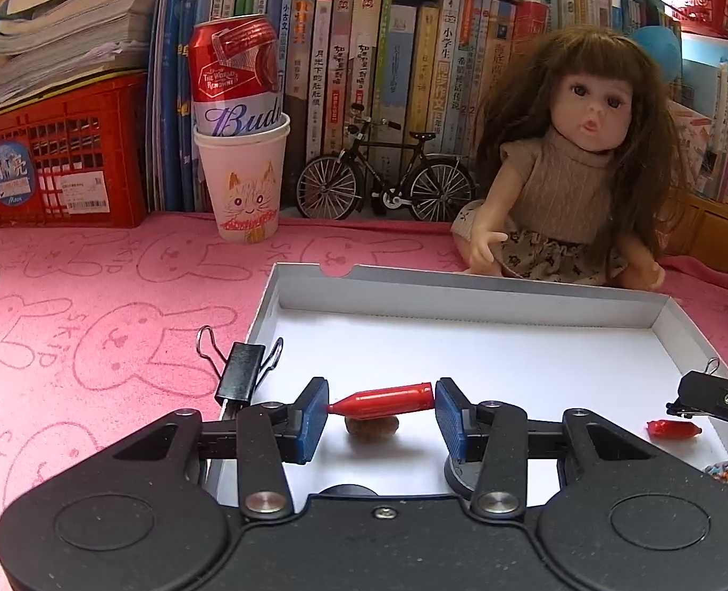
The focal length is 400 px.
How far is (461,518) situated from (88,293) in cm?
30.1

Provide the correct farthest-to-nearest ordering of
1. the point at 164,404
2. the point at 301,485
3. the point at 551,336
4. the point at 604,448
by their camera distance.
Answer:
the point at 551,336, the point at 164,404, the point at 301,485, the point at 604,448

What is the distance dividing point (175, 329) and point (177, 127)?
0.208 m

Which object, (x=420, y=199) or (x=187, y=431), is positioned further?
(x=420, y=199)

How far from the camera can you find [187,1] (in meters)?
0.243

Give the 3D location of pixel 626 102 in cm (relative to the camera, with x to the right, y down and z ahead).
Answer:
(19.4, -14.5, 22.3)

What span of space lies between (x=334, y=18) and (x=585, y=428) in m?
0.368

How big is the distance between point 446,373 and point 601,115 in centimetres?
21.8

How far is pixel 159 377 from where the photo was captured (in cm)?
19.9

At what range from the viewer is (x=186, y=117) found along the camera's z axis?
1.017 ft

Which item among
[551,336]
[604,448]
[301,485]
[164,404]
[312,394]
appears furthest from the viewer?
[551,336]

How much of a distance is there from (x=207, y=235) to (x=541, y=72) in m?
0.308

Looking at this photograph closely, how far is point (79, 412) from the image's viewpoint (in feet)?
0.553

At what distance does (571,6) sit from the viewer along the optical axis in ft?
0.983

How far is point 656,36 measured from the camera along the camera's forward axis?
263mm

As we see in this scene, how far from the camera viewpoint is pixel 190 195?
13.96 inches

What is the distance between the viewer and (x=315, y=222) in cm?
35.8

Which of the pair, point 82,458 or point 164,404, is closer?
point 82,458

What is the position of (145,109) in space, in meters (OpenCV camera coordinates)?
(-0.212, -0.176, 0.309)

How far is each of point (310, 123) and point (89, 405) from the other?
0.300 meters

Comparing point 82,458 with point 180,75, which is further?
point 180,75

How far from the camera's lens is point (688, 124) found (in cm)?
30.4

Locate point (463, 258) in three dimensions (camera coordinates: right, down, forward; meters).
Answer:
(0.081, -0.030, 0.313)
